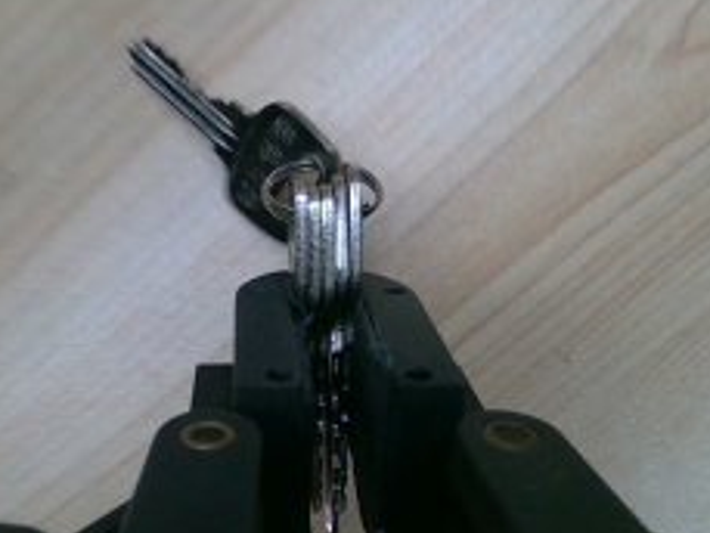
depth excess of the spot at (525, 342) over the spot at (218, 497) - 7 cm
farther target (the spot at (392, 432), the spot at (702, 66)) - the spot at (702, 66)
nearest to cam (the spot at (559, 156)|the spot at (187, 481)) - the spot at (187, 481)
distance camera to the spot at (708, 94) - 14 cm
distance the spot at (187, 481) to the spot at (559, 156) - 10 cm
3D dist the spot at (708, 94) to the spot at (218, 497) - 12 cm
